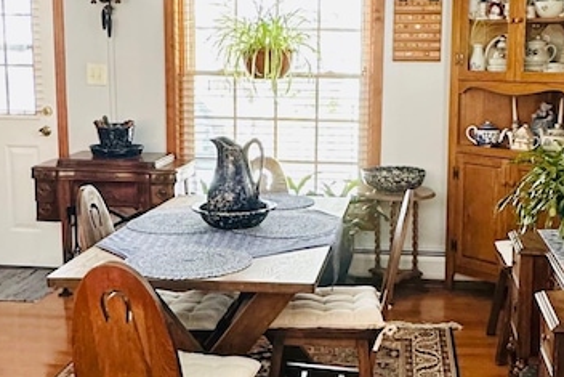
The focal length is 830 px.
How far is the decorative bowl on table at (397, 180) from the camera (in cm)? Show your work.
Endpoints: (362, 178), (424, 178)
Actual size ≈ 36.8 cm
Size in the image = 424 − 362 = 62 px
Depth = focal length × actual size ÷ size in the image = 830 × 36.8 ÷ 62 = 492.6 cm
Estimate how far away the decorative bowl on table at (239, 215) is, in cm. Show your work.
Endpoints: (197, 211), (273, 208)
Actual size ≈ 28.6 cm
Size in the image = √((273 − 197)² + (211 − 208)²) = 76 px
Depth = focal length × actual size ÷ size in the image = 830 × 28.6 ÷ 76 = 312.3 cm
